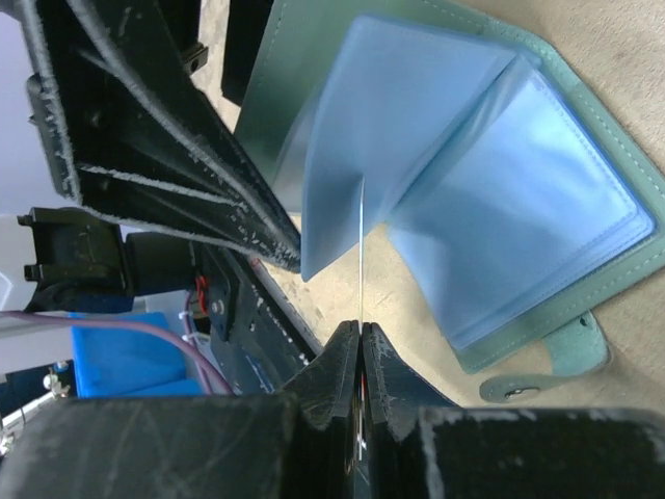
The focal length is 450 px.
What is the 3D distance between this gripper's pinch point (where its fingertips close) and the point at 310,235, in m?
0.038

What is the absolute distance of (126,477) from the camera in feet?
0.101

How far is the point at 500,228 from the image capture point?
155mm

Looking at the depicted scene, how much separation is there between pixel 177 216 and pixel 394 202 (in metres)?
0.084

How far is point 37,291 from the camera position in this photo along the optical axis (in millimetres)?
371

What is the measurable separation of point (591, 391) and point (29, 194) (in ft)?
2.350

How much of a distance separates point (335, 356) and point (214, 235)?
0.266 ft

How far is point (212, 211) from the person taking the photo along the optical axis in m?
0.163

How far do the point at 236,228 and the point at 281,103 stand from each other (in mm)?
47

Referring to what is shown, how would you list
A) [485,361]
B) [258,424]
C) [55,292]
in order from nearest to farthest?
[258,424] → [485,361] → [55,292]

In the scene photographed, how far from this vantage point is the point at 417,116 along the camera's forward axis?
0.480 feet

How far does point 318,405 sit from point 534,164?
10.7cm

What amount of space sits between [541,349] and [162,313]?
1.877 ft

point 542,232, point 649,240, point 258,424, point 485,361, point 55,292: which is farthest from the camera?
point 55,292

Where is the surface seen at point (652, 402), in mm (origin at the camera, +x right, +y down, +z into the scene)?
(95, 46, 125)

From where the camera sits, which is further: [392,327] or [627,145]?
[392,327]

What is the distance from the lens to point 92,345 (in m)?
0.559

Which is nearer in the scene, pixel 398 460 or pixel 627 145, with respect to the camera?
pixel 398 460

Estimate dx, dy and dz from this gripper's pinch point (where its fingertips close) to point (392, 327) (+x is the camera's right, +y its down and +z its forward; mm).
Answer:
(21, 12, 83)

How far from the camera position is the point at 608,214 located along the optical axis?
0.126 m

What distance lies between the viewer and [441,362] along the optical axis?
20.1 centimetres

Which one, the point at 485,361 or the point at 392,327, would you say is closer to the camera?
the point at 485,361

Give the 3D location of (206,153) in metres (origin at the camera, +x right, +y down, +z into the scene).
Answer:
(-0.036, -0.028, 0.133)

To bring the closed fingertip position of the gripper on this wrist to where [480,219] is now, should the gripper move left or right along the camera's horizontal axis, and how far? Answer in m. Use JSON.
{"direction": "right", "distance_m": 0.044}

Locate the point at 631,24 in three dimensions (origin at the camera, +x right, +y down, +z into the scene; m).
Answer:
(0.084, -0.063, 0.120)

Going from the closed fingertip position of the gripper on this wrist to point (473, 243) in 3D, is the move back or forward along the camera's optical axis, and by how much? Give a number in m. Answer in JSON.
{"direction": "forward", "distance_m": 0.019}

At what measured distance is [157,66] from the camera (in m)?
0.118
